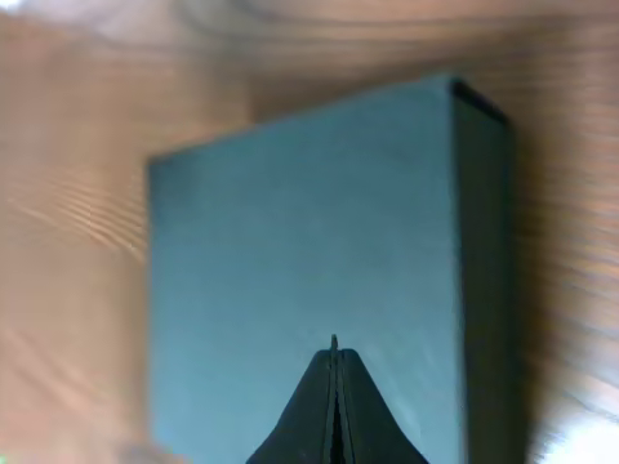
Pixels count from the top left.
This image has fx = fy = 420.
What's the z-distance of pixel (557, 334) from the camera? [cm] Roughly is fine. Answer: 19
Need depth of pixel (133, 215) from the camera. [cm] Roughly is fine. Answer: 45
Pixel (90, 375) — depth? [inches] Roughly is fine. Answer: 20
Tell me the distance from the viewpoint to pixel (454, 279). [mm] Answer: 134
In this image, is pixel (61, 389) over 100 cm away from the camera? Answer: No
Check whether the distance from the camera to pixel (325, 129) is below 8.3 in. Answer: Yes
